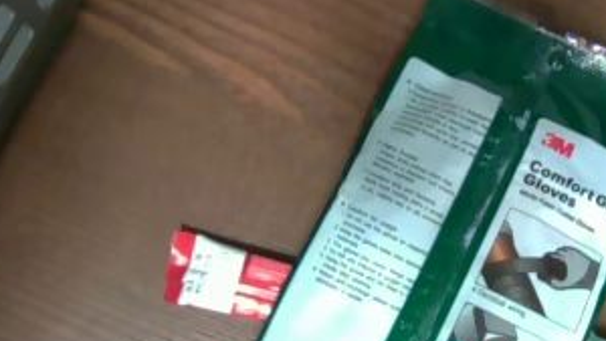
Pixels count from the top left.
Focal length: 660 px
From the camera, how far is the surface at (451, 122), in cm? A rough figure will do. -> 30 cm
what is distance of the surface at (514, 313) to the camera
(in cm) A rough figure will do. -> 28 cm
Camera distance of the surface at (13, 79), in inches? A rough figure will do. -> 12 in
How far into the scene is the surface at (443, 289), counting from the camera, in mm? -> 287 mm
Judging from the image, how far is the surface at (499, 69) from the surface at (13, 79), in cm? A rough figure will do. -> 21 cm
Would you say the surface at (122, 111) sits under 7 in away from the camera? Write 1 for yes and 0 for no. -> 0
